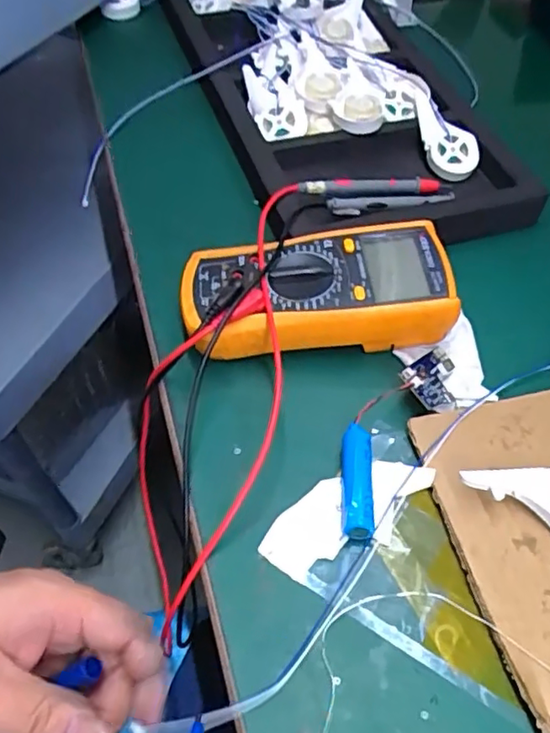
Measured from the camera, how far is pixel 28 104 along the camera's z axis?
1068 millimetres

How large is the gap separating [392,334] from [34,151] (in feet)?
2.71

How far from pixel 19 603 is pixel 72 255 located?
670mm

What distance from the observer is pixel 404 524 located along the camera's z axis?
336 millimetres

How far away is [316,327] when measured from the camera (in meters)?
0.39

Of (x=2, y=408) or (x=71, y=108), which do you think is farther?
(x=71, y=108)

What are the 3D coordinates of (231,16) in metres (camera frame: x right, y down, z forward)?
(-0.039, -0.346, 0.641)

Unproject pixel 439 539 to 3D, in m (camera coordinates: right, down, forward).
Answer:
(0.096, 0.101, 0.328)

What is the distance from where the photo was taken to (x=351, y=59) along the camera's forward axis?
0.57m

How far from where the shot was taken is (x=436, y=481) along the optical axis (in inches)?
13.57

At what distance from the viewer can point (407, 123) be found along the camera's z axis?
0.55m

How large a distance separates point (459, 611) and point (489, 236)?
0.32 metres

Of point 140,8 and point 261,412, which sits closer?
point 261,412

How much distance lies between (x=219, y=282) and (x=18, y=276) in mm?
511

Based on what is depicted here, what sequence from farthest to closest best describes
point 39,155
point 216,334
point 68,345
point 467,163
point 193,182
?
point 39,155 > point 68,345 > point 193,182 > point 467,163 > point 216,334

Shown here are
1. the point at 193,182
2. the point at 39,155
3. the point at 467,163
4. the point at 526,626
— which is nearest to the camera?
the point at 526,626

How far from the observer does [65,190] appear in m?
0.95

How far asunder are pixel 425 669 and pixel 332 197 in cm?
35.2

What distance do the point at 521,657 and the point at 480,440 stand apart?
0.430 ft

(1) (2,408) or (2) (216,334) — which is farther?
(1) (2,408)

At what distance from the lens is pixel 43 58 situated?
42.61 inches

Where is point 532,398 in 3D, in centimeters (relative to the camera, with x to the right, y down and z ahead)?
(17.4, 2.2, 38.2)

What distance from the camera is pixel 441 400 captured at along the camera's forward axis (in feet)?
1.25
